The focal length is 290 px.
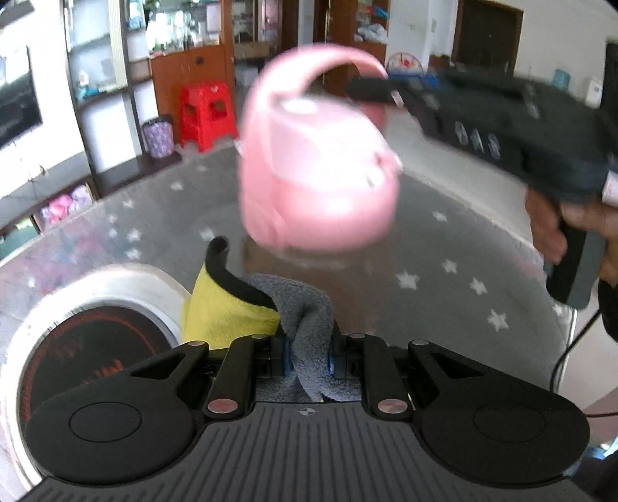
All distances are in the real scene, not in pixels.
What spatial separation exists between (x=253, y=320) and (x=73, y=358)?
248 millimetres

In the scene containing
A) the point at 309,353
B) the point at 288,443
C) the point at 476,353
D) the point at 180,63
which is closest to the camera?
the point at 288,443

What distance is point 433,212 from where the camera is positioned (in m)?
0.430

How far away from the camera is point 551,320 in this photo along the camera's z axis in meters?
0.276

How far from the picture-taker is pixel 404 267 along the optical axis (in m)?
0.341

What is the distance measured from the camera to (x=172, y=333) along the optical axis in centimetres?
25.7

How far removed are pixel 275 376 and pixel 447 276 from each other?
0.299m

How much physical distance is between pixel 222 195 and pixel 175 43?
204.9 cm

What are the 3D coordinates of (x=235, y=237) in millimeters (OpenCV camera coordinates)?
(-94, -23, 367)

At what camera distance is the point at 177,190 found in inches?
17.61

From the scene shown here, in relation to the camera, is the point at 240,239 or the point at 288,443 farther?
the point at 240,239

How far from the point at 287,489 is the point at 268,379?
0.189 ft

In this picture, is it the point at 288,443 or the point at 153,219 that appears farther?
the point at 153,219

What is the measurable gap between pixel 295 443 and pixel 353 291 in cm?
26.6

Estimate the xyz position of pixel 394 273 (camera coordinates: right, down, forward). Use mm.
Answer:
(103, 22, 333)

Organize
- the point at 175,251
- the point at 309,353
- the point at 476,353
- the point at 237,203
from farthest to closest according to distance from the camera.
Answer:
the point at 237,203 > the point at 175,251 > the point at 476,353 > the point at 309,353

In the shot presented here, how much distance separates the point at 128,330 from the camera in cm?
25.2

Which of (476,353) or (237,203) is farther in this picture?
(237,203)

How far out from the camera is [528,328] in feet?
0.888

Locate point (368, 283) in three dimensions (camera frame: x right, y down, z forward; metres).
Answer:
(0.068, 0.032, 0.321)

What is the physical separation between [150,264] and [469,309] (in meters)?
0.390

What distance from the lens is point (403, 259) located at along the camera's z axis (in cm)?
35.1

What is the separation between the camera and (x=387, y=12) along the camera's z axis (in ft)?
9.328
